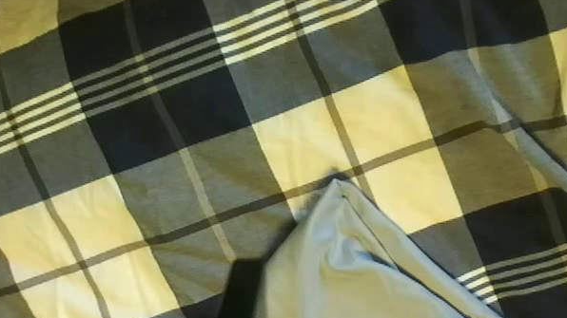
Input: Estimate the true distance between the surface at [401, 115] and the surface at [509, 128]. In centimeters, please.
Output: 9.8
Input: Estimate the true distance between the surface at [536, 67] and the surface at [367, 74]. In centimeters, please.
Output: 15.0
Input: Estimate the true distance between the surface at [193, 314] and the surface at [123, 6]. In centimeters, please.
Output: 32.2
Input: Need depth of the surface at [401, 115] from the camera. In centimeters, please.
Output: 65.4
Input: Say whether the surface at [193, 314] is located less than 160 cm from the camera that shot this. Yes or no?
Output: yes
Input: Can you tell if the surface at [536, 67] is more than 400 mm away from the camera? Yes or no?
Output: yes
